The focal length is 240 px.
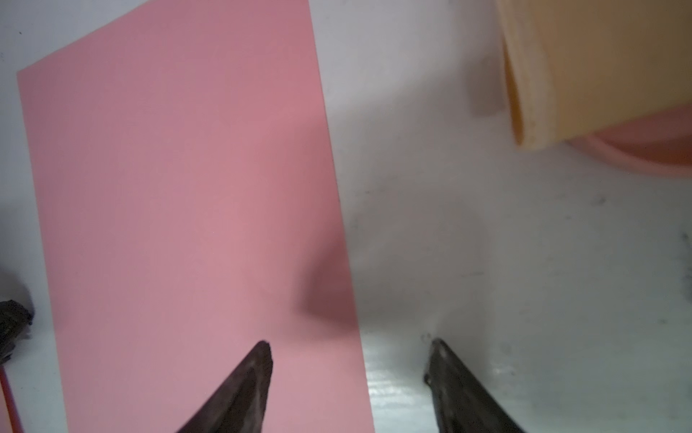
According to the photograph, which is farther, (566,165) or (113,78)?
(113,78)

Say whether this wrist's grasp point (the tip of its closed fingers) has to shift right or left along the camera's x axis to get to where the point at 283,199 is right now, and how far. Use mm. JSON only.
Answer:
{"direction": "left", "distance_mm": 30}

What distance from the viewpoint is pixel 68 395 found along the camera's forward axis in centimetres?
15.6

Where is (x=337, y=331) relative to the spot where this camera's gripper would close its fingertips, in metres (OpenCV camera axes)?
(-0.005, -0.003, 0.010)

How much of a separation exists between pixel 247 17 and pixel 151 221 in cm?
10.9

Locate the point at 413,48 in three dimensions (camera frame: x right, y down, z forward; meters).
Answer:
(0.025, -0.059, 0.093)

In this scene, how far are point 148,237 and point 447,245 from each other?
153mm

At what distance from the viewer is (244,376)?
8.0 centimetres

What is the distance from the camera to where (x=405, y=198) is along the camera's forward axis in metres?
0.096

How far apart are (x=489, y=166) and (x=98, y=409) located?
24.8 centimetres

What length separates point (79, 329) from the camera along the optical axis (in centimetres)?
15.1

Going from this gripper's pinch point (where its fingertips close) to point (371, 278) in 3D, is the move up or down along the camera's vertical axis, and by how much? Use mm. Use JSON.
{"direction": "up", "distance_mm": 26}

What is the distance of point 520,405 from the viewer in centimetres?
8.8

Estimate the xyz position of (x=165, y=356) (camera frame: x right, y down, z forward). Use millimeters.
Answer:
(-99, 73, 132)

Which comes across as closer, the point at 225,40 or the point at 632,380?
the point at 632,380

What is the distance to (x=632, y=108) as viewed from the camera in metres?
0.061

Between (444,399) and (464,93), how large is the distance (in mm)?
103

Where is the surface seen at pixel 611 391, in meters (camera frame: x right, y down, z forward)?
(0.088, 0.055, 0.080)

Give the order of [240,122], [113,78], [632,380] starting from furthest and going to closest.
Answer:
[113,78], [240,122], [632,380]

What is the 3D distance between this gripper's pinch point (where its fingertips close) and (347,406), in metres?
0.029

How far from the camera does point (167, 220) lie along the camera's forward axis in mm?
129

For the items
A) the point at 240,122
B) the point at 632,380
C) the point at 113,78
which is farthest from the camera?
the point at 113,78

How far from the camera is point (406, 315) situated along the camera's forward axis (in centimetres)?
9.7

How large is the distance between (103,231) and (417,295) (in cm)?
17.8

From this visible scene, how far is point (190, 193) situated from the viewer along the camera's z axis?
0.124 meters

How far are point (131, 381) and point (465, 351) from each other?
0.181 meters

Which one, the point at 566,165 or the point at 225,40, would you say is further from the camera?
the point at 225,40
